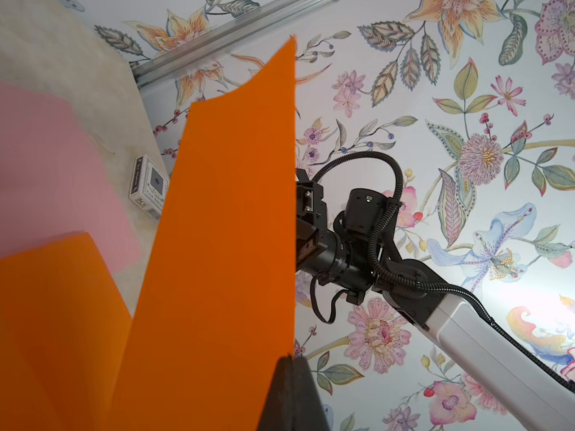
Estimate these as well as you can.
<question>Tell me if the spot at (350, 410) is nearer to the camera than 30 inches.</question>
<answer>Yes.</answer>
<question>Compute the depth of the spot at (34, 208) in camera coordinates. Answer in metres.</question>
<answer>~0.263 metres.</answer>
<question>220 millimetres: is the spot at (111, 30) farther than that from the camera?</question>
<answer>Yes.</answer>
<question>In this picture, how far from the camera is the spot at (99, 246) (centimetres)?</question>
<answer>~32.1 centimetres.</answer>
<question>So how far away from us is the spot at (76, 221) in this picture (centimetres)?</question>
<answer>~30.3 centimetres.</answer>
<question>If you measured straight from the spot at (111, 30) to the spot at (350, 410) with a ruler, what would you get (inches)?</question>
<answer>~33.9 inches.</answer>
